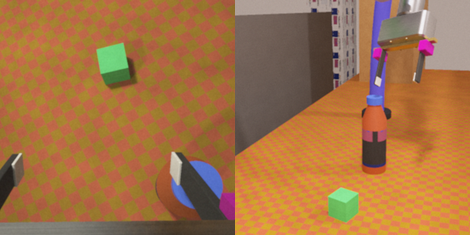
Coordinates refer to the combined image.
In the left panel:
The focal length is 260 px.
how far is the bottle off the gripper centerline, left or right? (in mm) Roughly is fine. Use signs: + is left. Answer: -51
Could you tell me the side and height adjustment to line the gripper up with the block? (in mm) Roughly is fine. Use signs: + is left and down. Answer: (-21, -41)
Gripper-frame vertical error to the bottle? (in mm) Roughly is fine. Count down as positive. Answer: +26
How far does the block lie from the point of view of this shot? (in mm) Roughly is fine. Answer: 324
